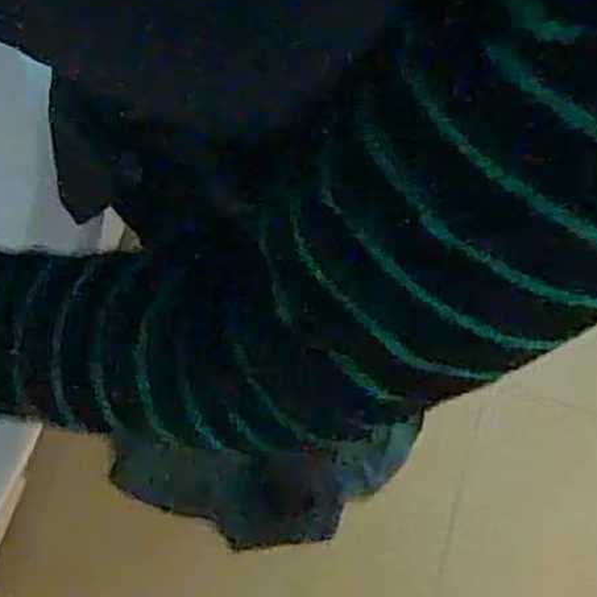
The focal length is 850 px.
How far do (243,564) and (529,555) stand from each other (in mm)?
457

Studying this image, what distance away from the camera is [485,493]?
1.471m

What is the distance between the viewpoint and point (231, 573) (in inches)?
57.06

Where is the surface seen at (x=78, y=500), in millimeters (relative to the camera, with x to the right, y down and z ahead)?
(-368, 334, 1394)

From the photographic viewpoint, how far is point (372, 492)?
1.464 meters

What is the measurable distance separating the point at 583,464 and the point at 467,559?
24.5 centimetres

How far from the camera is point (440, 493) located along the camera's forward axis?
4.780 ft

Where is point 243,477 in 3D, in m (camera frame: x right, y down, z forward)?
(-0.097, 0.293, 1.426)

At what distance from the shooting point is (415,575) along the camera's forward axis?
1.430m

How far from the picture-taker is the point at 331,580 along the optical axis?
1449mm

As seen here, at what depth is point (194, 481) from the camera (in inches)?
56.20

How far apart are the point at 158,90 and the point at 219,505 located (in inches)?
44.33

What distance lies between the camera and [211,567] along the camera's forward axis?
1.451 meters

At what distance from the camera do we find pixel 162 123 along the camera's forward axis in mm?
399

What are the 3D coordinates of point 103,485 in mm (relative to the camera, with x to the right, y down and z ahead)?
(-332, 315, 1421)
